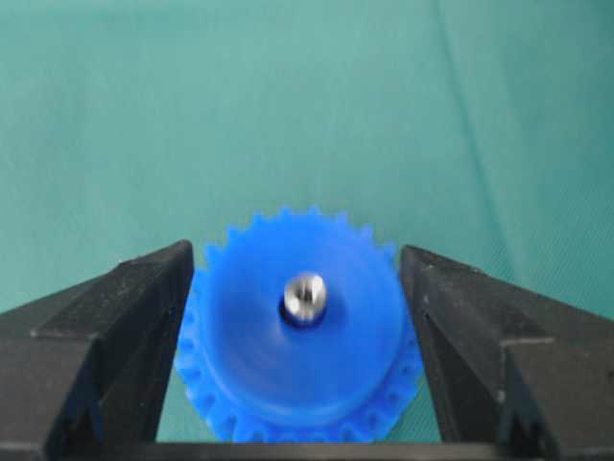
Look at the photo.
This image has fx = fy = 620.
the shaft located at x=305, y=294 camera distance (meters):
0.175
closer one (the medium gear located at x=297, y=336, point x=65, y=419):
point x=65, y=419
point x=606, y=81 to the shaft located at x=305, y=294 dist (meters):
0.182
depth gap point x=552, y=237 vs point x=358, y=377 (meters):
0.067
distance from camera to point x=606, y=81 (meters):
0.269
point x=90, y=400 depth (meters):
0.092
